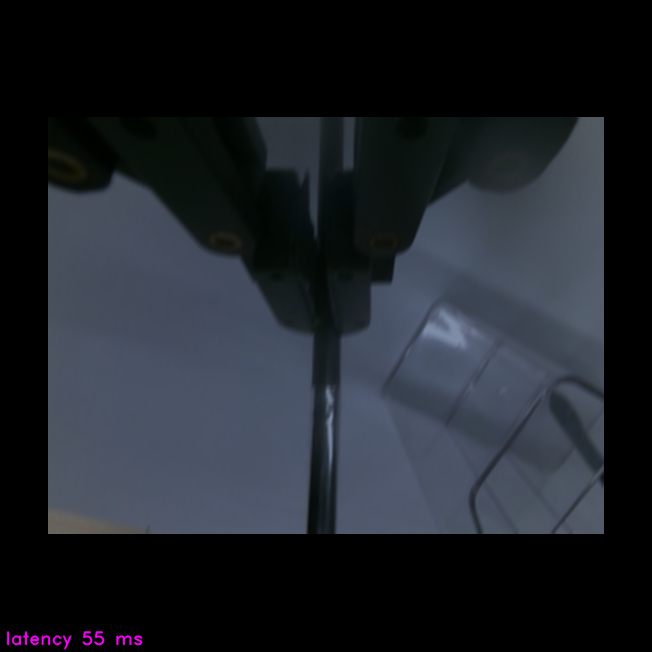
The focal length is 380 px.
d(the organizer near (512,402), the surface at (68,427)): 18.4 cm
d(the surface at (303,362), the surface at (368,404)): 3.9 cm
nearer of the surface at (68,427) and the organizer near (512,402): the organizer near (512,402)
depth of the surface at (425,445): 12.3 cm
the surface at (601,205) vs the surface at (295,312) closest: the surface at (295,312)
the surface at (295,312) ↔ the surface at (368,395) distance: 10.7 cm
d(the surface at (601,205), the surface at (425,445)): 14.2 cm
